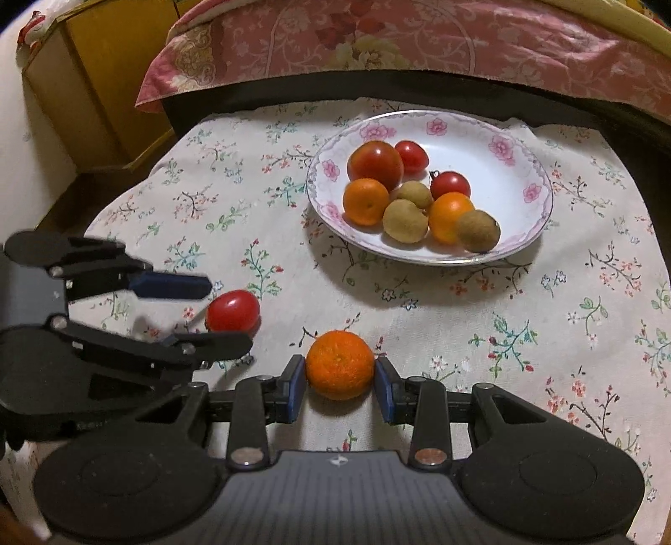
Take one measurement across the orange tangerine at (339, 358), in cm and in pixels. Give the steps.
Physical size ≈ 3.3 cm
Endpoints: (338, 401), (341, 330)
Size in pixels = √((341 − 338)² + (401 − 330)²) = 71 px
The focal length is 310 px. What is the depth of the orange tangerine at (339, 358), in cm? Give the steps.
Distance from the camera = focal length × physical size / size in pixels = 310 × 3.3 / 71 = 14.4 cm
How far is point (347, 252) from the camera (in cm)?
22.0
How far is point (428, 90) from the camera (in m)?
0.293
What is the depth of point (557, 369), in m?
0.147
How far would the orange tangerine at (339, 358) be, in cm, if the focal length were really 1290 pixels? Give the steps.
Distance from the camera = focal length × physical size / size in pixels = 1290 × 3.3 / 71 = 60.0 cm
